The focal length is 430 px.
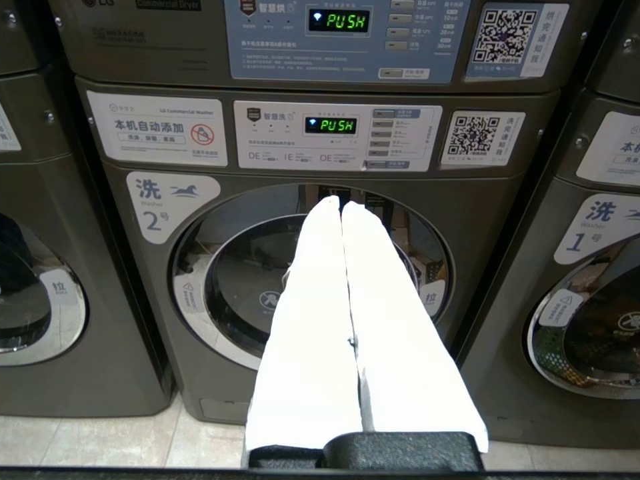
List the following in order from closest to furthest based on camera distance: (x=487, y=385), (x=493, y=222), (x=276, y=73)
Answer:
(x=276, y=73) < (x=493, y=222) < (x=487, y=385)

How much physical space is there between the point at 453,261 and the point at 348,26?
0.46 meters

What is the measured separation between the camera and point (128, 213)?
72.5 centimetres

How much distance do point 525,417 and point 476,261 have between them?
22.99 inches

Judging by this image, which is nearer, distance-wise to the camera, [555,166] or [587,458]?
[555,166]

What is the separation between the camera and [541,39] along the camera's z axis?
549mm

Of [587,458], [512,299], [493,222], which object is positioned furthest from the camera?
[587,458]

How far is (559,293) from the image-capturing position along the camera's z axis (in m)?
0.83

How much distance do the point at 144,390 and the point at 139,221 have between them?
626 mm

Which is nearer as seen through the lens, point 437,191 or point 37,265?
point 437,191

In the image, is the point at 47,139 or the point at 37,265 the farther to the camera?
the point at 37,265

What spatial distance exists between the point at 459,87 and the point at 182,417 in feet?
3.76

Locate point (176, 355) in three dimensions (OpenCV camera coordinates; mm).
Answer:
(-339, 271, 1013)

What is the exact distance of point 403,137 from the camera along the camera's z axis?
62.9 centimetres

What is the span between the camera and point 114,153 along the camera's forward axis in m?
0.65

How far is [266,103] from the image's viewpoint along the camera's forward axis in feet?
1.92

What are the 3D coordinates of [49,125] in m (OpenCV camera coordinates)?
(-0.409, -0.173, 0.643)

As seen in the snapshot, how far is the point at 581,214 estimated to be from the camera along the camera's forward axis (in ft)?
2.34

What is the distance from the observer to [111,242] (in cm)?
82.0

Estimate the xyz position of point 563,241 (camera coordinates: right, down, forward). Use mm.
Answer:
(407, 3, 752)

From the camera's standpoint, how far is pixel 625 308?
86.4cm

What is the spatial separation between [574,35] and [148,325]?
0.99 m

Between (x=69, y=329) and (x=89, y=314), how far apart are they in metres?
0.07
